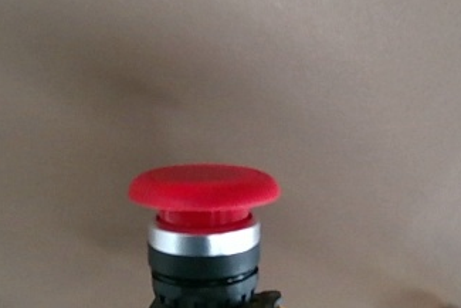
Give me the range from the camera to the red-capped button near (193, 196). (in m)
approximately 0.130 m
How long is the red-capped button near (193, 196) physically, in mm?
approximately 37 mm
